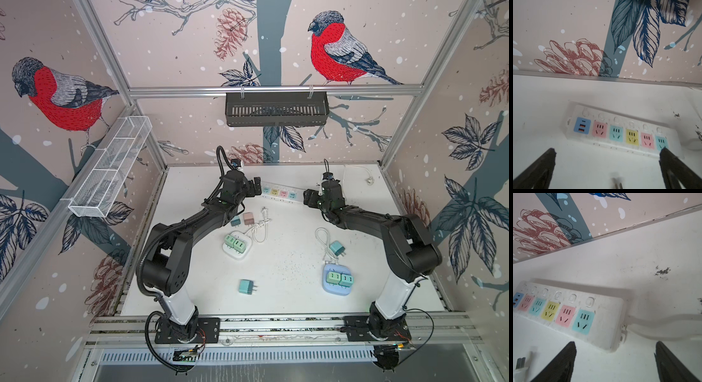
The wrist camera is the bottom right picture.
How far left/right must the TCP travel to sit in line with the strip seen at <608, 317> in mm? No need to be exact. 9 millimeters to the left.
Are the gripper fingertips closer than 300 millimeters to the plug seen at <519, 366>? Yes.
What distance along the pointing axis separates the jaws from the strip seen at <608, 317> in mm? No need to be exact. Roughly 69 millimeters.
